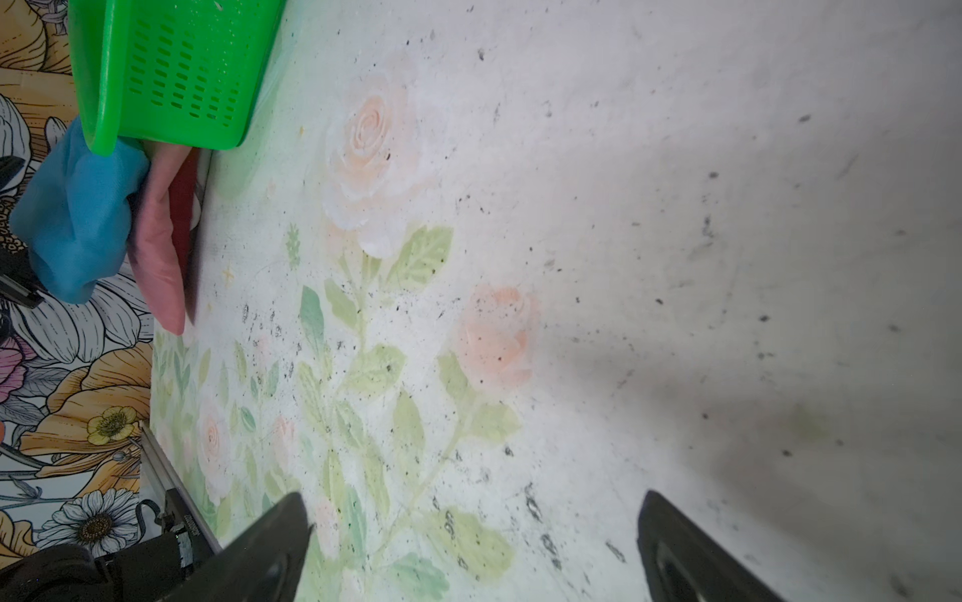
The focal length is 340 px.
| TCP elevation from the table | 6 cm |
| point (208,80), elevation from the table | 4 cm |
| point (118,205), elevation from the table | 7 cm |
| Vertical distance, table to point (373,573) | 0 cm |
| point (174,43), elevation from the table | 6 cm |
